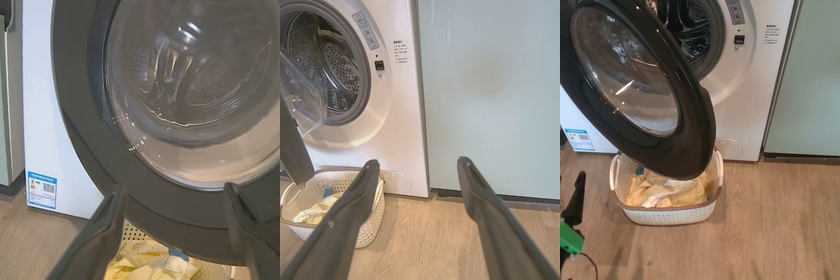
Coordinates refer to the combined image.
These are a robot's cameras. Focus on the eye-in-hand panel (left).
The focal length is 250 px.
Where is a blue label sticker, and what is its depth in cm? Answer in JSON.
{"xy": [42, 190], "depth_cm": 60.3}
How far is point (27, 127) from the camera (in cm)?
50.2
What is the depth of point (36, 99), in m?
0.47
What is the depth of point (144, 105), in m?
0.48
